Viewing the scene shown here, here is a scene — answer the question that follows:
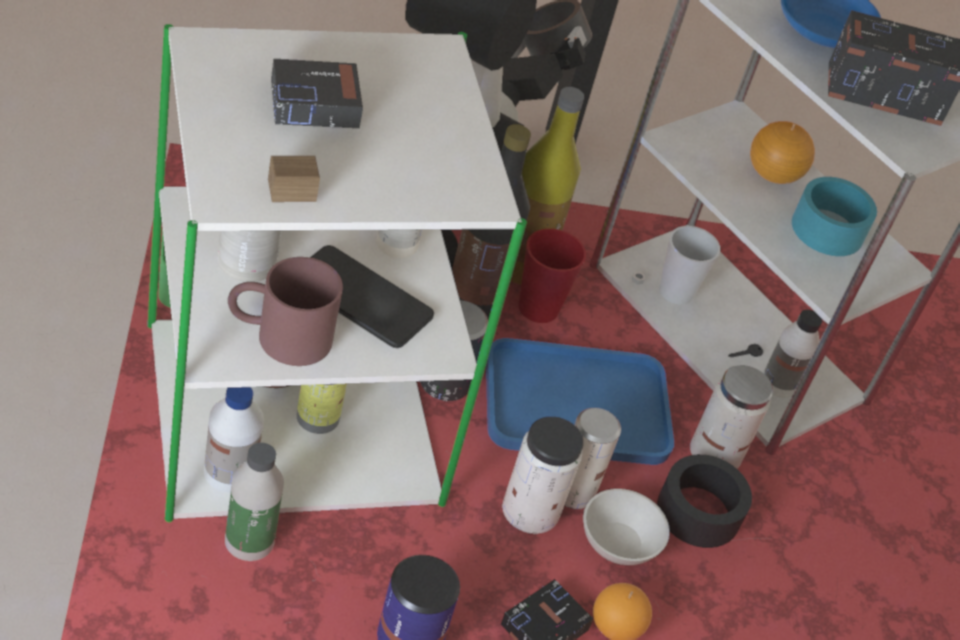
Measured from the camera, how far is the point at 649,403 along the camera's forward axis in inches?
80.33

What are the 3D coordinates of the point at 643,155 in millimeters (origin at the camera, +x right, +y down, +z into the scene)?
(373, -376, 3615)

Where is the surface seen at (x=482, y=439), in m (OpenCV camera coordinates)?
(0.003, 0.147, 1.950)

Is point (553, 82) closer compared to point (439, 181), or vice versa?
point (439, 181)

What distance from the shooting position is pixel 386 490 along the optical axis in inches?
73.13

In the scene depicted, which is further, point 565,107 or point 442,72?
point 565,107

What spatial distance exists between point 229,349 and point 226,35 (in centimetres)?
32.9

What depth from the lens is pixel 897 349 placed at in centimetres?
203.7

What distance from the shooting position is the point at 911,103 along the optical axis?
1.753 m

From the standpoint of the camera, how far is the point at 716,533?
187.9cm

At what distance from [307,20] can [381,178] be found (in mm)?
2270

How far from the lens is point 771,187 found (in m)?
2.010

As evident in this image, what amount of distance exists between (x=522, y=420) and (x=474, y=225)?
0.498m

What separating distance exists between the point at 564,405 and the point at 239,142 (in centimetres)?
64.2

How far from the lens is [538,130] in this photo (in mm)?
3605

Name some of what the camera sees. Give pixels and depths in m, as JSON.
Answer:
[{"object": "bowl", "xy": [823, 17], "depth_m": 1.868}, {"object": "box", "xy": [547, 616], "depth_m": 1.758}]

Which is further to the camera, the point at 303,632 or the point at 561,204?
the point at 561,204

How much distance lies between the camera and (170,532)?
5.812 ft
